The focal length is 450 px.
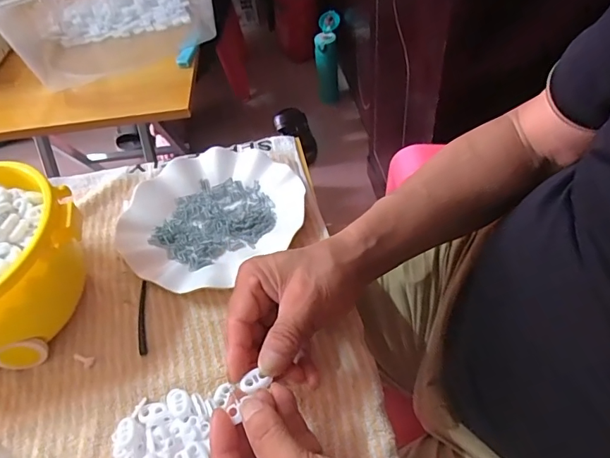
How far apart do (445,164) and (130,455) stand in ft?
1.132

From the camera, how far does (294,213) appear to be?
45.8 centimetres

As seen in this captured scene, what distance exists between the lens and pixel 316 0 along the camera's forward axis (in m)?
1.470

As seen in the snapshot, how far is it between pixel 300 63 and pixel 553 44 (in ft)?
3.645

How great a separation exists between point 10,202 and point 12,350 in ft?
0.413

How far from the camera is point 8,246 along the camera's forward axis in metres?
0.360

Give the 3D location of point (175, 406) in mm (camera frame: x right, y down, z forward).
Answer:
(-97, 134, 341)

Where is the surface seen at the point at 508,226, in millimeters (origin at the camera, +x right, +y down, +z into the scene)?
(169, -2, 376)

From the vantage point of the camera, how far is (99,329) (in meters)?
0.407

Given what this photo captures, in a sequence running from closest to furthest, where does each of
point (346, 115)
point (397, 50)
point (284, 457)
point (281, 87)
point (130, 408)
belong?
point (284, 457), point (130, 408), point (397, 50), point (346, 115), point (281, 87)

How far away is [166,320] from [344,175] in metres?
0.895

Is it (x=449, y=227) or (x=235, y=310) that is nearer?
(x=235, y=310)

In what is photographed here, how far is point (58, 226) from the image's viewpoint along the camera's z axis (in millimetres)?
360

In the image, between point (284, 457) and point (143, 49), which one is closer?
point (284, 457)

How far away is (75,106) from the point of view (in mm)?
651

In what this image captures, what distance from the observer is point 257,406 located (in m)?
0.278

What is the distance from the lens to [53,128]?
0.636 metres

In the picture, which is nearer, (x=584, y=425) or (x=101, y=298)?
(x=584, y=425)

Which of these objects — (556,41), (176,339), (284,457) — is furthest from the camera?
(556,41)

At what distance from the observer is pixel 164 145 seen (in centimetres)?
128.5

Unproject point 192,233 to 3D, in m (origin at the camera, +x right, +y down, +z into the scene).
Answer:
(-0.114, 0.004, 0.461)

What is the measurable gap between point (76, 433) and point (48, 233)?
15.7cm

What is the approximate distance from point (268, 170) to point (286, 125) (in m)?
0.807
